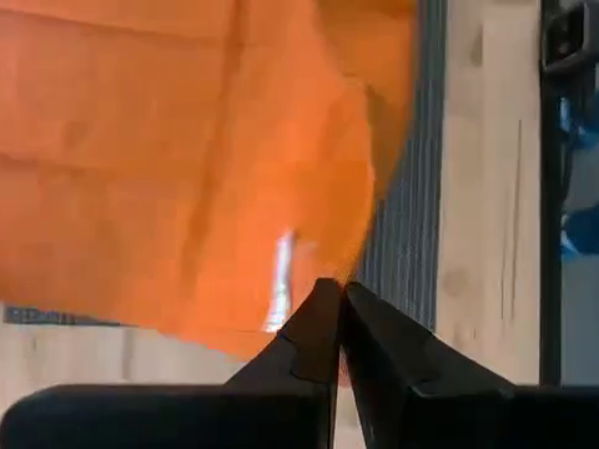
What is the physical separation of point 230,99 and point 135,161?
0.307ft

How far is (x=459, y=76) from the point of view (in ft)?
1.179

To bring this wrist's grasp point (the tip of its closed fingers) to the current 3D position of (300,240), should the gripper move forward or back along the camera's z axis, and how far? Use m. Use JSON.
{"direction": "forward", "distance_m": 0.225}

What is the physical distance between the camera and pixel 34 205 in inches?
12.85

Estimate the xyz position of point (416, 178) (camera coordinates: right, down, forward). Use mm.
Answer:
(102, -40, 354)

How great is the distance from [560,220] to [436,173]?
0.408ft

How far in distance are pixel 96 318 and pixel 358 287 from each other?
0.300 m

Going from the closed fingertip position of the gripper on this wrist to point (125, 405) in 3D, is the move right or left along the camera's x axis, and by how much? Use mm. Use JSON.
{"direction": "left", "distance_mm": 25}

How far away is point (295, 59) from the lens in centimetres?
33.9

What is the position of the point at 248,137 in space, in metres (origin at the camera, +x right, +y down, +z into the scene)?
(-0.042, -0.072, 0.339)

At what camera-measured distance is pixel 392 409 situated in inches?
2.52

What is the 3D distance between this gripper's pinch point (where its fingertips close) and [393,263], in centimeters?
25.2

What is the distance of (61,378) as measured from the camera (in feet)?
1.078

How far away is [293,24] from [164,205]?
18.6cm

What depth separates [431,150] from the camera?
35.6 centimetres

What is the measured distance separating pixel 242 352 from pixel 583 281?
1.027ft

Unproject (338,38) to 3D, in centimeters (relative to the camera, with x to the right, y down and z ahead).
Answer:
(3.3, -15.9, 34.5)

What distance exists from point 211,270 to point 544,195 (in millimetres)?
303

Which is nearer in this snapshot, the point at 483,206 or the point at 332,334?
the point at 332,334

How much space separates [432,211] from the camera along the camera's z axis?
355 millimetres

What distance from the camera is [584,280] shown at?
0.365m

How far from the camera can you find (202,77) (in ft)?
1.104

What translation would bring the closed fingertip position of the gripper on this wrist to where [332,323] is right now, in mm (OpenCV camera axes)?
(-4, -1, -32)

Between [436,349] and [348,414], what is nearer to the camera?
[436,349]

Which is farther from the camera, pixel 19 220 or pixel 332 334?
pixel 19 220
